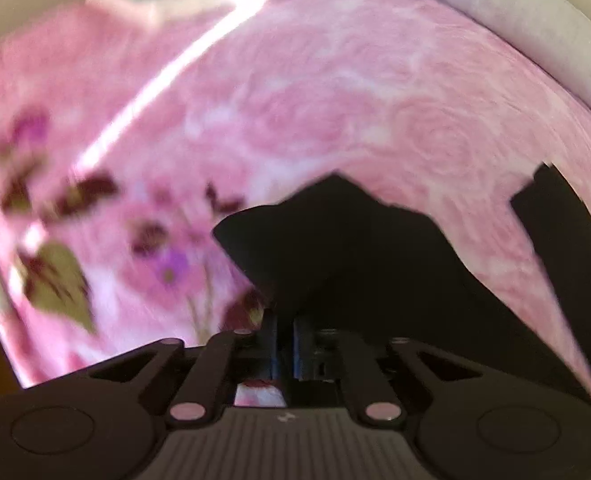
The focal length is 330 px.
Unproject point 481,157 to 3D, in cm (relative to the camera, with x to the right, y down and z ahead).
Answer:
(18.4, -8.1, 28.4)

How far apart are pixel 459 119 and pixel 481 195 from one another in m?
0.10

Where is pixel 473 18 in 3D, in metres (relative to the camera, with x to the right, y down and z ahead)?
(0.344, -0.424, 0.464)

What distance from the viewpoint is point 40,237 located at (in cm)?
18.1

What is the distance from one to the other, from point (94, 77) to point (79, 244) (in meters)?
0.20

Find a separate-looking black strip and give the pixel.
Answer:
(569, 244)

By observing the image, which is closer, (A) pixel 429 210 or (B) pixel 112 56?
(A) pixel 429 210

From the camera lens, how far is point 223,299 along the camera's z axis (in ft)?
0.61

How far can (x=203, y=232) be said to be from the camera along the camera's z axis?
0.668 feet

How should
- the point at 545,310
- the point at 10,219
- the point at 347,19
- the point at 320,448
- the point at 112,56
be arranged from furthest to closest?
the point at 347,19
the point at 112,56
the point at 545,310
the point at 10,219
the point at 320,448

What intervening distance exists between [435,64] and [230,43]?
0.846 ft

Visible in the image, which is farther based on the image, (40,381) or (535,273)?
(535,273)

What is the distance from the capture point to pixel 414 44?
378 mm

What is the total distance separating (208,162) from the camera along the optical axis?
0.23 metres

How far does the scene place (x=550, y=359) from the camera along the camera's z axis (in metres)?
0.18

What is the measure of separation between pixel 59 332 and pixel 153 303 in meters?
0.07

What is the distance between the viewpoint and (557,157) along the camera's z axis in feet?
1.03

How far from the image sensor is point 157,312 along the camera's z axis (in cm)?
17.4

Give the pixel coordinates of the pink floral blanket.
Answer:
[337, 98]
